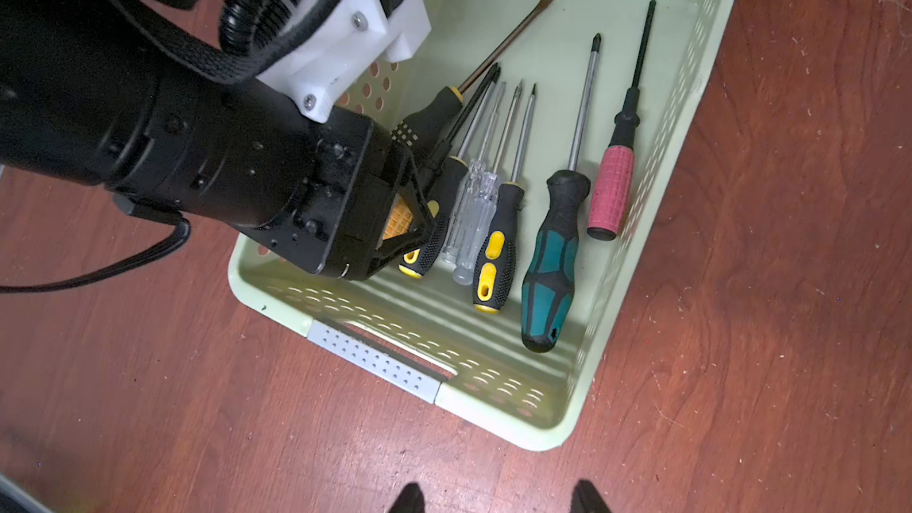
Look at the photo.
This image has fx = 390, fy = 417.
Input: Please estimate how far the pale green bin near (505, 400) lies ahead of the gripper tips along its pointing axis. Reply in plain English.
Output: For the fingertips to be even with the pale green bin near (505, 400), the arm must advance 88mm.
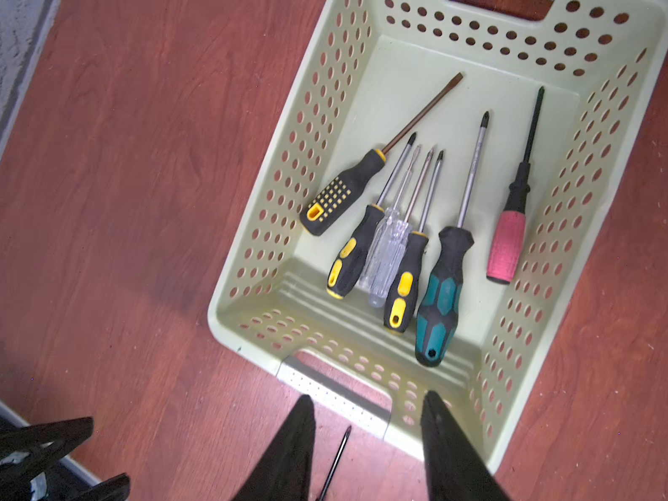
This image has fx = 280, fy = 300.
Input: Please estimate how far the bin near (417, 61) lies ahead of the gripper tips along its pointing axis. Reply in plain English.
Output: For the fingertips to be even with the bin near (417, 61), the arm must advance 251mm.
